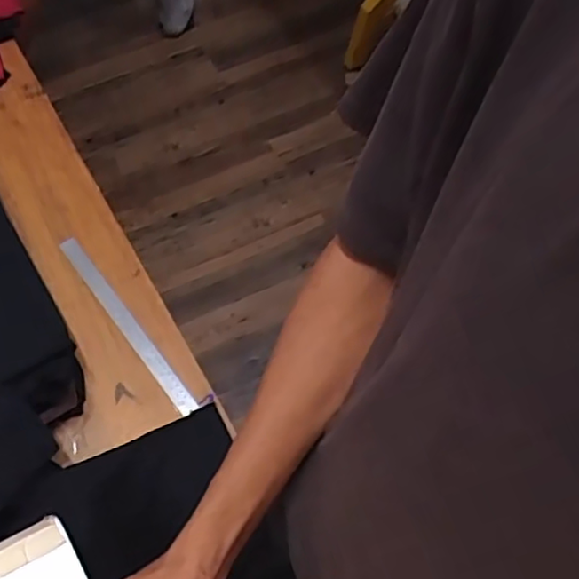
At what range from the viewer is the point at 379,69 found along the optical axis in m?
0.456

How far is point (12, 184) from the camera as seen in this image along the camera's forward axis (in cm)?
94.6

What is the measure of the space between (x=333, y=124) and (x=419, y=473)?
76.34 inches

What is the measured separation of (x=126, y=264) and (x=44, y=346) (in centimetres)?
19.5

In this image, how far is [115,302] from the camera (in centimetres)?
88.2

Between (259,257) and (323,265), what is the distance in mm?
1411

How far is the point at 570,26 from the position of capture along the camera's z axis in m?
0.267

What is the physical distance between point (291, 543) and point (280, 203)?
61.22 inches

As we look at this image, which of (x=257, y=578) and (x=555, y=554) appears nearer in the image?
(x=555, y=554)

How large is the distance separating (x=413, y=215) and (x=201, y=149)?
1.729 m

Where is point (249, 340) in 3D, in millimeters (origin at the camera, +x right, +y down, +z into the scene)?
(-118, 143, 1760)

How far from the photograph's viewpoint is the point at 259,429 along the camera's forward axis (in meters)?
0.468

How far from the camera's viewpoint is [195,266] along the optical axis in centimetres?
184.5

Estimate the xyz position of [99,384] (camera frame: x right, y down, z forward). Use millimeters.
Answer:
(-254, 126, 827)

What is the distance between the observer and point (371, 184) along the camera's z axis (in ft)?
1.472

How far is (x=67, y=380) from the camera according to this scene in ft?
2.446

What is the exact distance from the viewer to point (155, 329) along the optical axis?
2.915 ft

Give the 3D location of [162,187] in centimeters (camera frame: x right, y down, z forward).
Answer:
(-38.8, -29.3, 194.1)

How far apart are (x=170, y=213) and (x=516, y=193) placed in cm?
169.6
